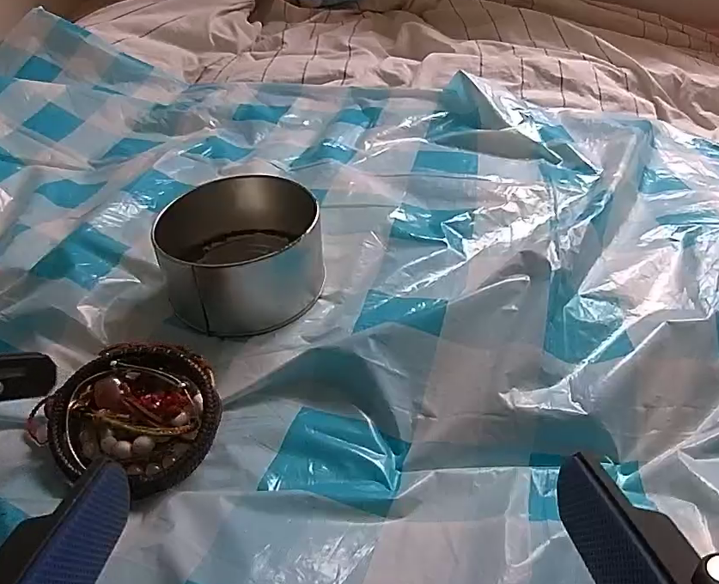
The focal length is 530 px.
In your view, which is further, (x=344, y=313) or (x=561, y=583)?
(x=344, y=313)

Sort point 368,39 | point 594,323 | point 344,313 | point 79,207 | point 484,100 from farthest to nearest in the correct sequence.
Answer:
point 368,39
point 484,100
point 79,207
point 344,313
point 594,323

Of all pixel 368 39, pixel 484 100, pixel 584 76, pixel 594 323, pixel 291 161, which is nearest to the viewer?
pixel 594 323

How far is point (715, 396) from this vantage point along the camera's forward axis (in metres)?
0.223

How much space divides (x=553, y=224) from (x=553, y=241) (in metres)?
0.058

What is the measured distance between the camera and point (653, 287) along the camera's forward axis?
0.287 metres

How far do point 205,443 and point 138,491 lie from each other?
3.5cm

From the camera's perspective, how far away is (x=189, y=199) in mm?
320

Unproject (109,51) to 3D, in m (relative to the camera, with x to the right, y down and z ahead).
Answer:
(-0.336, -0.332, 0.610)

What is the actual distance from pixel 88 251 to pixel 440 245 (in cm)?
23.5

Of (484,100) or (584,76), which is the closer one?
(484,100)

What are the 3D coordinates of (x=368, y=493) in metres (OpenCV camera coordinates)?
(0.004, 0.080, 0.199)

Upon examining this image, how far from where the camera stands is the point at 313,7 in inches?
35.77

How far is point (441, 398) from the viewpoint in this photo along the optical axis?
24.1cm

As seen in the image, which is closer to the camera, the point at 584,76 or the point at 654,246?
the point at 654,246

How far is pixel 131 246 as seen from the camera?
1.106 ft

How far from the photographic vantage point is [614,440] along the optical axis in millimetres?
218

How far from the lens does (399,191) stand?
1.335 feet

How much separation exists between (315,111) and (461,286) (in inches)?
14.20

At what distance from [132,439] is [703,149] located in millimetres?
605

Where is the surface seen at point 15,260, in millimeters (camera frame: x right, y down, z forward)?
(-240, -25, 314)

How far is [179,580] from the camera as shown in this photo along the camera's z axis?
0.504ft

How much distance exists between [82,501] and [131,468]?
4.80 inches
